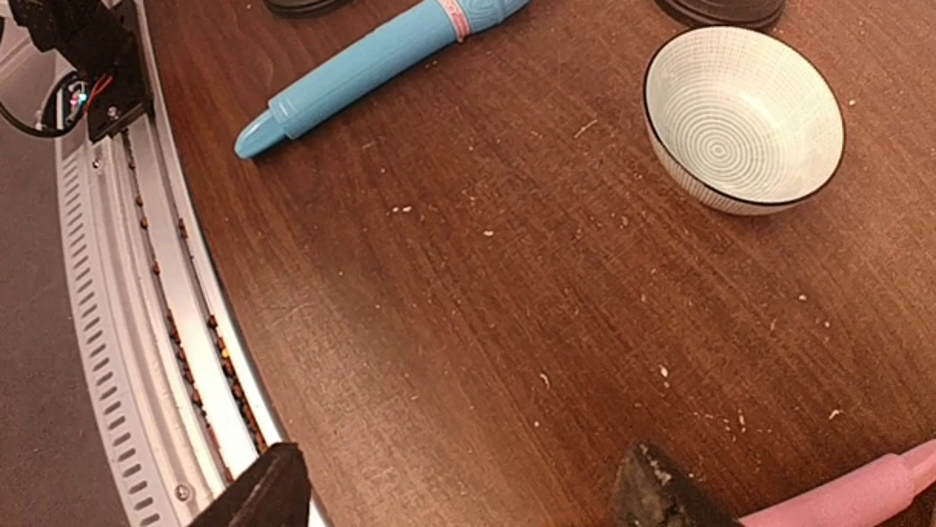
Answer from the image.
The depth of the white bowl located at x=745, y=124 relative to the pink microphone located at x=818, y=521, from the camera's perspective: farther.
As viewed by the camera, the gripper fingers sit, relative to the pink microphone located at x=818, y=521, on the left.
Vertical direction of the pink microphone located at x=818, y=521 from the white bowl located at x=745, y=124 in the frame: down
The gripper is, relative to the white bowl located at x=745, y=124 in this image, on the left.
